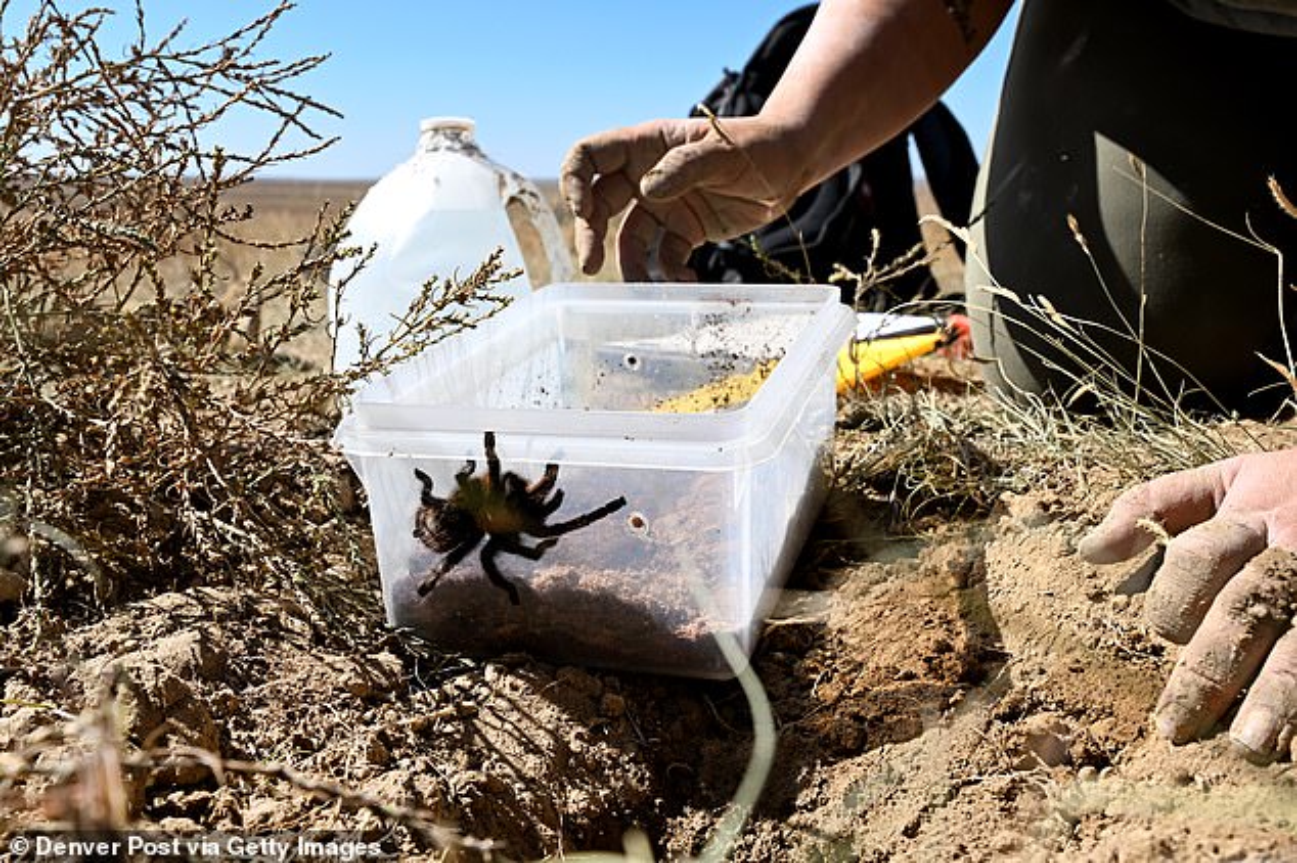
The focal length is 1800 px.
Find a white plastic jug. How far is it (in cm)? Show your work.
Location: (438, 234)
Endpoints: (330, 307), (522, 176)
Size in the image = √((522 - 330)² + (307 - 176)²) = 232 px
Actual size ≈ 15.4 cm
Depth = focal length · actual size / size in the image = 1800 · 15.4 / 232 = 119.5 cm
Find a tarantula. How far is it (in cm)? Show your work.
Location: (494, 518)
Endpoints: (414, 532), (622, 497)
Size in the image = √((622 - 414)² + (532 - 497)²) = 211 px
Actual size ≈ 8.8 cm
Depth = focal length · actual size / size in the image = 1800 · 8.8 / 211 = 75.1 cm
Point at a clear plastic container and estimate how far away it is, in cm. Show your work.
Location: (618, 461)
Endpoints: (377, 547), (831, 395)
Size in the image = √((831 - 377)² + (547 - 395)²) = 479 px
Actual size ≈ 20.1 cm
Depth = focal length · actual size / size in the image = 1800 · 20.1 / 479 = 75.5 cm
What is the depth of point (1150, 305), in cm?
101.2
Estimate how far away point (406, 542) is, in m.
0.760
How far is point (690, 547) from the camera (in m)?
0.740
